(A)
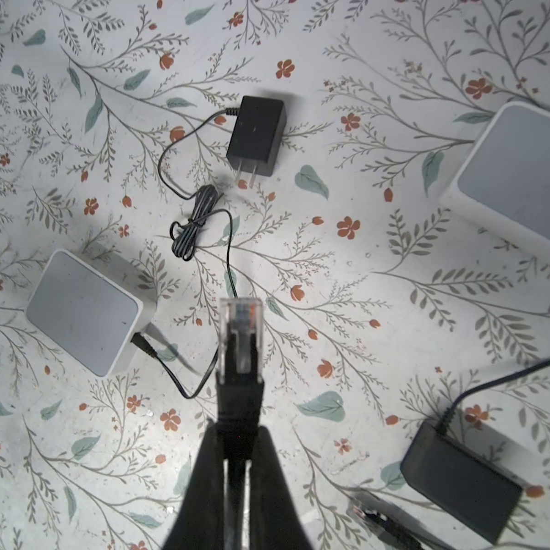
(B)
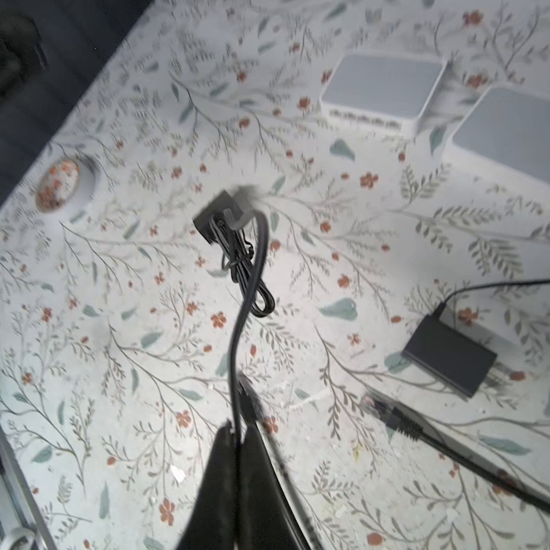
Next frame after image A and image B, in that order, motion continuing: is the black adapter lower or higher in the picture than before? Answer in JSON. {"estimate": "lower"}
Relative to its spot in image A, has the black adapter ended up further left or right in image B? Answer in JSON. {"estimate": "right"}
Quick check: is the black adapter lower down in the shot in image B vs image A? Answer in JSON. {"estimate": "yes"}
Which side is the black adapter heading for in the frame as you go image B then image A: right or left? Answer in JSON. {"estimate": "left"}
